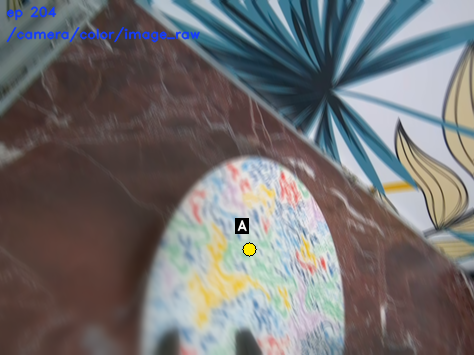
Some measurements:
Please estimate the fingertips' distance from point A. about 12.9 centimetres
